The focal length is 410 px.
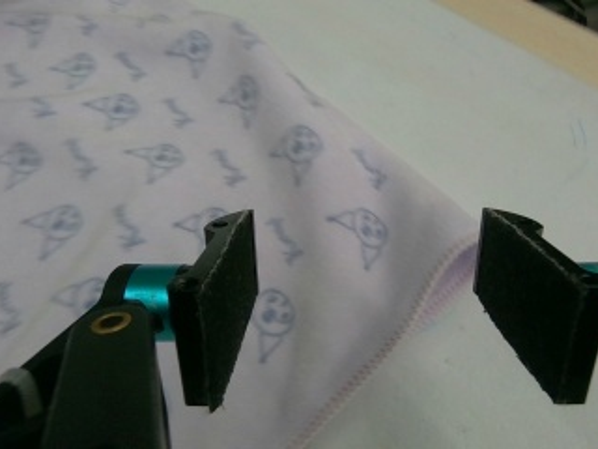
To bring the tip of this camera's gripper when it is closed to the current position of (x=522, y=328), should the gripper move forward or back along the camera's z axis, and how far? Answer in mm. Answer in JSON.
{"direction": "back", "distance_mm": 27}

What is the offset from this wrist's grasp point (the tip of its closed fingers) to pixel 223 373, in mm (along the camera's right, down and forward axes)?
(-31, 23, -30)

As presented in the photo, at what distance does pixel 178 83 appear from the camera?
25.9cm

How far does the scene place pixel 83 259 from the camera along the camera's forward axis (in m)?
0.202

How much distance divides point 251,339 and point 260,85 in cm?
13.6

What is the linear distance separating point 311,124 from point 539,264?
0.151 meters

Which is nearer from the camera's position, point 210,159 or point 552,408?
point 552,408

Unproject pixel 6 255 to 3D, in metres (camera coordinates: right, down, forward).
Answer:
(-0.143, 0.015, 0.207)

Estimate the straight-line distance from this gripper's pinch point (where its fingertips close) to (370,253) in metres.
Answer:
0.079

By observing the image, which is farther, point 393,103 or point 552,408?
point 393,103

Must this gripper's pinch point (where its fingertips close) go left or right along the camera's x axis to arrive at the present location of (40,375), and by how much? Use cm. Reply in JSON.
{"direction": "left", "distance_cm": 5.7}

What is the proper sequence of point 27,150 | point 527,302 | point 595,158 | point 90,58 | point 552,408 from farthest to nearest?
point 90,58 → point 27,150 → point 595,158 → point 552,408 → point 527,302

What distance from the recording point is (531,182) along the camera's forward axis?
0.199 m

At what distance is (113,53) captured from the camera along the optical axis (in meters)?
0.279

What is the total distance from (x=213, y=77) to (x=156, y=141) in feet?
0.178

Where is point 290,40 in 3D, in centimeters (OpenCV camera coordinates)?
(-0.5, -12.4, 27.3)

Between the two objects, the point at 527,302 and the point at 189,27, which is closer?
the point at 527,302

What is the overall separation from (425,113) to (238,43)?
0.115 metres

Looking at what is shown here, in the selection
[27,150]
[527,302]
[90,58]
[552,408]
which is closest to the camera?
[527,302]

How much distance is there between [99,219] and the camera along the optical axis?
212 mm

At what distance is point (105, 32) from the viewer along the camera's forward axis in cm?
29.2

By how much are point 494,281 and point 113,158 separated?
0.685 feet

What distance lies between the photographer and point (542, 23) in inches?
10.35

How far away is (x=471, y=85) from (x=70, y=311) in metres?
0.245

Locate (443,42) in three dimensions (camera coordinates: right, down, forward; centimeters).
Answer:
(9.4, -11.9, 25.8)

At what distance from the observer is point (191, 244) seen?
20.0 cm

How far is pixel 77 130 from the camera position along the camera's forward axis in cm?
24.6
